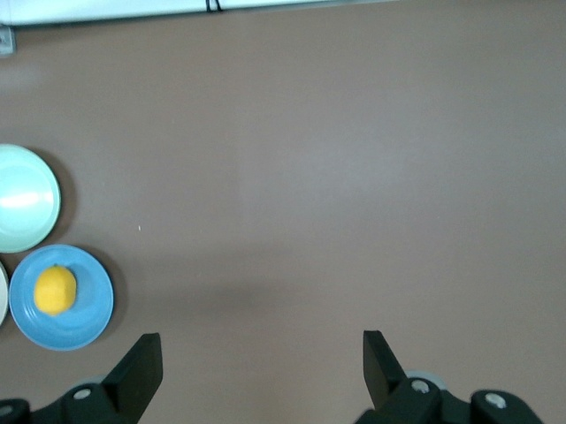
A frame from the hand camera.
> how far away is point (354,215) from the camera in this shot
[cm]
63 centimetres
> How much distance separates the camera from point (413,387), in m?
0.10 metres
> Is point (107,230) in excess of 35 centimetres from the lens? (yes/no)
yes
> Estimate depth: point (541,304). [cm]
63 centimetres
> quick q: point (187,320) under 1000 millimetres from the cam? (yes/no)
yes
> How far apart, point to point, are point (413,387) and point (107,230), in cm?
67 centimetres
